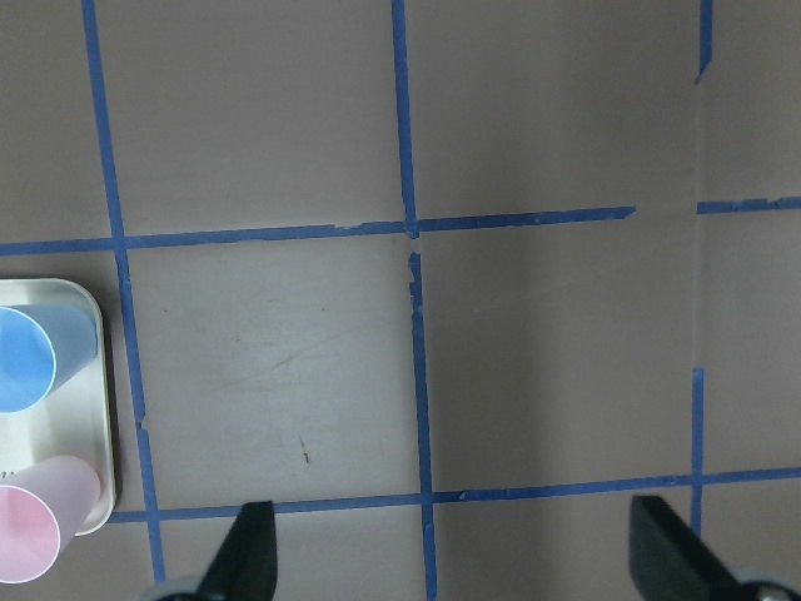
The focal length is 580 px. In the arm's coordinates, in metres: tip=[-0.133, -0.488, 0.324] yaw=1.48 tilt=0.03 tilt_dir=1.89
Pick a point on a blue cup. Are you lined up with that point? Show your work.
Blue cup: pixel (36, 356)
Going straight down, the gripper lands at: (410, 331)
Error right in the picture: about -0.306 m
Error up in the picture: about -0.010 m
Picture right, in the arm's axes = (cos(yaw), sin(yaw)) = (cos(1.48), sin(1.48)) = (0.091, 0.996)
Picture up, in the arm's axes = (-sin(yaw), cos(yaw)) = (-0.996, 0.091)
Move = error right * picture right + error up * picture up = -0.306 * (0.091, 0.996) + (-0.010) * (-0.996, 0.091) = (-0.018, -0.306) m
Target = tip + move = (-0.133, -0.488) + (-0.018, -0.306) = (-0.151, -0.794) m
Length of the move = sqrt((-0.018)^2 + (-0.306)^2) = 0.307 m
Lined up (within 0.02 m)? 0.307 >= 0.02, so no
